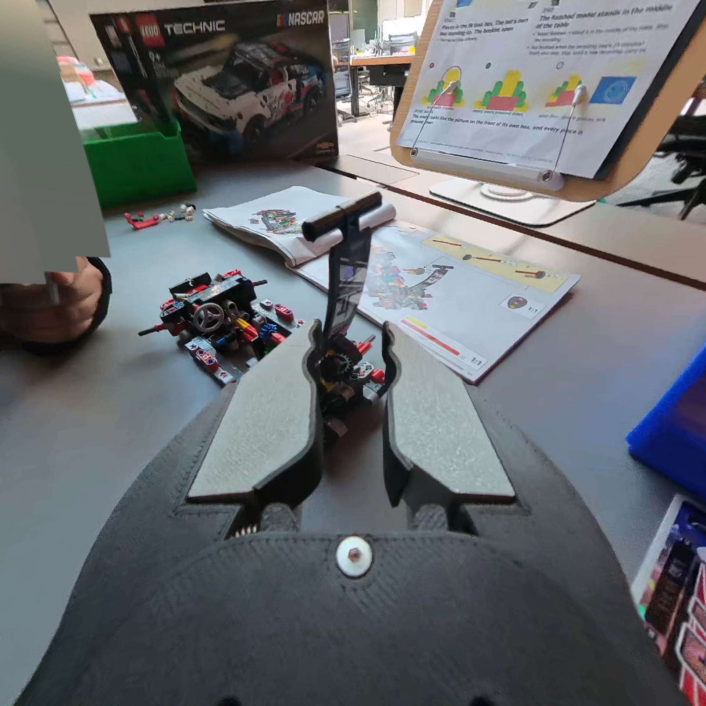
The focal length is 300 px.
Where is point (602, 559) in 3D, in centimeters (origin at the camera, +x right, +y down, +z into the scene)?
(4.5, 3.7, 5.3)

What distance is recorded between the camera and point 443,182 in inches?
21.88

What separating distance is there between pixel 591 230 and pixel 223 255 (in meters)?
0.496

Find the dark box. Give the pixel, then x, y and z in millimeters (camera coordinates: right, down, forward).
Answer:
(229, 84), at (-271, -588, 649)

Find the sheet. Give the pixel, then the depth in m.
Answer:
(535, 76), 0.346 m

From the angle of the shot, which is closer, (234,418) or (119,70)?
(234,418)

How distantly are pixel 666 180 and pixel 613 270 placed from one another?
3175 millimetres

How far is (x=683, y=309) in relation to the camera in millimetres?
274

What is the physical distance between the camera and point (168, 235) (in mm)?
467

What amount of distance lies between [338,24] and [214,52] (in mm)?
5683

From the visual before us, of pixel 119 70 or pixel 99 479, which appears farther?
pixel 119 70

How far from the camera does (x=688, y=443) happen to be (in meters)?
0.140

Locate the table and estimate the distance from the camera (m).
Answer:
(114, 401), 0.239 m

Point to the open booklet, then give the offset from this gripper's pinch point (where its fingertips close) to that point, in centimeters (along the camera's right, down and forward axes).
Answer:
(477, 305), offset (12.4, -3.3, 14.0)

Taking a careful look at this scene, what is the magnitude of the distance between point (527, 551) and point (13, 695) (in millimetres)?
224

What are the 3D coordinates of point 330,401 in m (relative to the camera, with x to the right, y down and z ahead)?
(-0.014, 0.030, 0.184)

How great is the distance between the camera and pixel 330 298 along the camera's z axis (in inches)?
5.17

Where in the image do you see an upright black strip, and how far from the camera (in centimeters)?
[345,282], 13.2 centimeters

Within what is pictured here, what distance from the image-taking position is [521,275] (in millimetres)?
322

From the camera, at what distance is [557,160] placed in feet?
1.085

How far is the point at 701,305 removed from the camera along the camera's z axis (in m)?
0.276

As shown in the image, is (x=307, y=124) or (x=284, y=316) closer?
(x=284, y=316)
